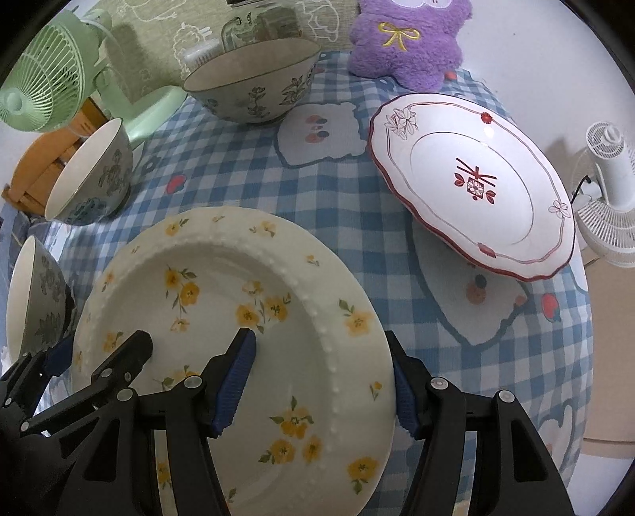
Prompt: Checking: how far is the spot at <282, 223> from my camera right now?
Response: 12.2 centimeters from the camera.

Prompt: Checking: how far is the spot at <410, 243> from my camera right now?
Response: 14.4 centimeters from the camera.

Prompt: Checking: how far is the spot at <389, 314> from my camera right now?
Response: 13.1 centimeters from the camera.

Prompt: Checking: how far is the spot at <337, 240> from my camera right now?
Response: 15.0 centimeters from the camera.

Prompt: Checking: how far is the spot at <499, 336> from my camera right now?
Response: 11.7 centimeters from the camera.

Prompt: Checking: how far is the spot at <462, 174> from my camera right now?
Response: 15.4 centimeters from the camera.

